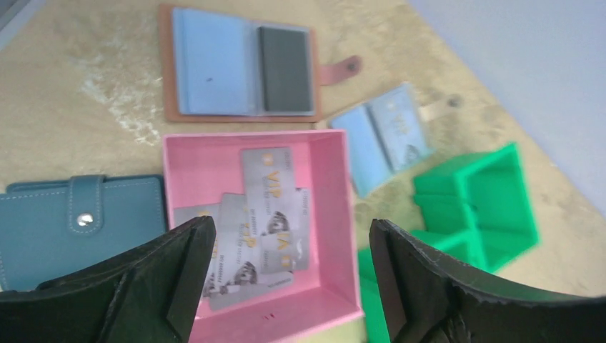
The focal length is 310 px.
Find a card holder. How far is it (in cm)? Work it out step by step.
Location: (388, 144)
Opposite edges: (366, 103), (399, 170)
Apparent span = sqrt((399 - 366)^2 + (170 - 103)^2) = 75 px
Real span ≈ 9.2 cm
Distance = focal length * real span / apparent span = 310 * 9.2 / 75 = 38.0 cm
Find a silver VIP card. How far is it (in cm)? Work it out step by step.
Location: (268, 168)
Opposite edges: (266, 149), (274, 232)
Apparent span = sqrt((274 - 266)^2 + (232 - 149)^2) = 83 px
Real span ≈ 8.5 cm
Distance = focal length * real span / apparent span = 310 * 8.5 / 83 = 31.7 cm
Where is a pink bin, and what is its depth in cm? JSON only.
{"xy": [316, 304], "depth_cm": 29.5}
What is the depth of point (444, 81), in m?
0.442
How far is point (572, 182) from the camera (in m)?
0.593
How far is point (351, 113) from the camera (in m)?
0.357
